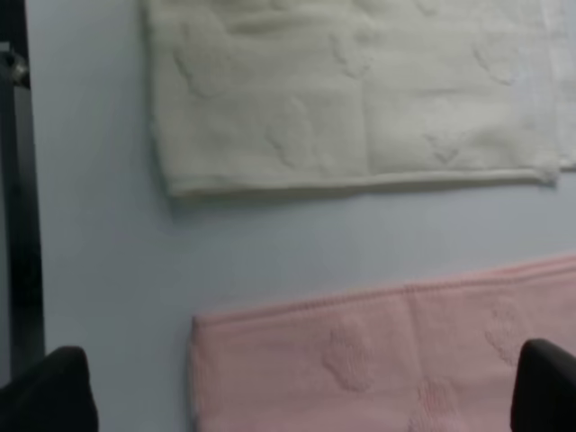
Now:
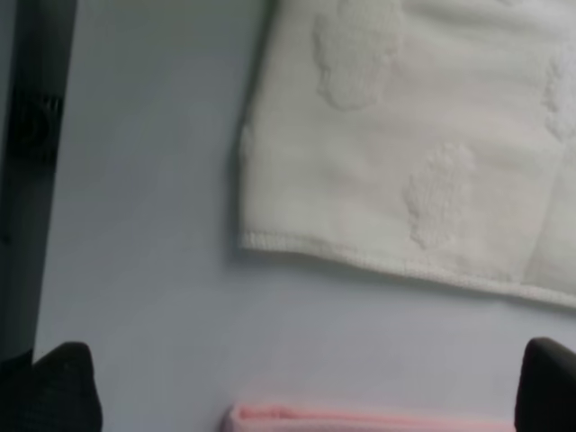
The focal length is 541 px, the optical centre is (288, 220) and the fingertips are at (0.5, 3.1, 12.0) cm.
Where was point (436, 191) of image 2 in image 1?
[288, 130]
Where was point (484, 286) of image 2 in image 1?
[346, 182]
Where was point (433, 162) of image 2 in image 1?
[279, 113]
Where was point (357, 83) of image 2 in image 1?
[213, 79]
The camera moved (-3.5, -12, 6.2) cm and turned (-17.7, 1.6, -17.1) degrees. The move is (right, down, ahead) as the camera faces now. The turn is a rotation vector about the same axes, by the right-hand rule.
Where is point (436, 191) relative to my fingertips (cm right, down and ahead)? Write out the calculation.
In image 1: (288, 130)
Lens distortion: small
Without the rotation = (288, 130) rotated by (17.7, -1.6, 17.1) degrees = (328, -52)
Shift in y = -52 - 191 = -243 px
Pixels from centre = -52 - 220 = -272 px
Depth = (focal length × move down - pixels from centre × move ahead) / shift = (541 × (-12) - (-272) × 6.2) / (-243) = (-6492 - (-1686.4)) / (-243) = -4805.6 / (-243) = 19.8 cm
Right of the camera = (x - centre x) × depth / focal length = (436 - 288) × 19.8 / 541 = 5.4 cm
Down from the camera = (y - centre y) × depth / focal length = (191 - 220) × 19.8 / 541 = -1.1 cm
From the fingertips = (right, down, depth) - fingertips = (5.4, -1.1, 19.8) - (0.5, 3.1, 12.0) = (4.9, -4.2, 7.8) cm
Would closing now pinch that exact spot? no
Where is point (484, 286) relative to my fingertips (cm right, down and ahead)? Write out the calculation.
In image 1: (346, 182)
Lens distortion: small
Without the rotation = (346, 182) rotated by (17.7, -1.6, 17.1) degrees = (369, 26)
Shift in y = 26 - 286 = -260 px
Pixels from centre = 26 - 220 = -194 px
Depth = (focal length × move down - pixels from centre × move ahead) / shift = (541 × (-12) - (-194) × 6.2) / (-260) = (-6492 - (-1202.8)) / (-260) = -5289.2 / (-260) = 20.3 cm
Right of the camera = (x - centre x) × depth / focal length = (484 - 288) × 20.3 / 541 = 7.4 cm
Down from the camera = (y - centre y) × depth / focal length = (286 - 220) × 20.3 / 541 = 2.5 cm
From the fingertips = (right, down, depth) - fingertips = (7.4, 2.5, 20.3) - (0.5, 3.1, 12.0) = (6.9, -0.6, 8.3) cm
Would closing now pinch that exact spot? no
